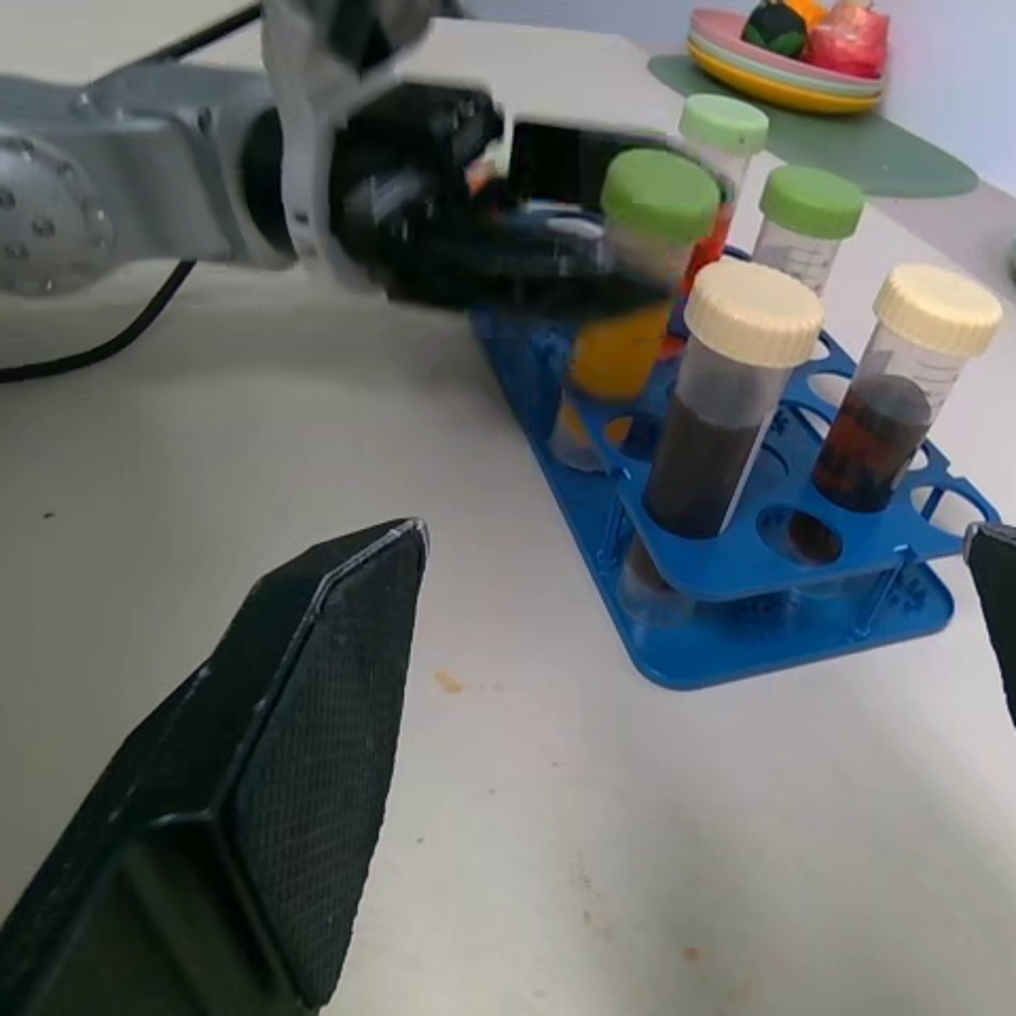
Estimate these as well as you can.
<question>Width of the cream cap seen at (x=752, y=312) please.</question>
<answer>Approximately 33 mm.</answer>
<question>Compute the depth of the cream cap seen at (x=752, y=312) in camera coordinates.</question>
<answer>206 mm.</answer>
